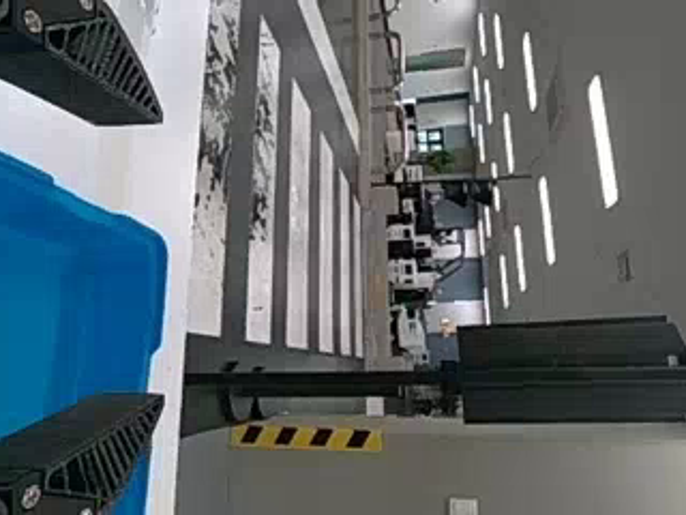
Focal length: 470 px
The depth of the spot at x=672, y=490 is 2.0 meters.
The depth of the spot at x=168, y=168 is 0.6 meters.
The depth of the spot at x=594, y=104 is 4.3 meters.
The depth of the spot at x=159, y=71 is 0.6 meters.
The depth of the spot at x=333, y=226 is 5.2 meters.
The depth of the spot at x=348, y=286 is 5.8 meters.
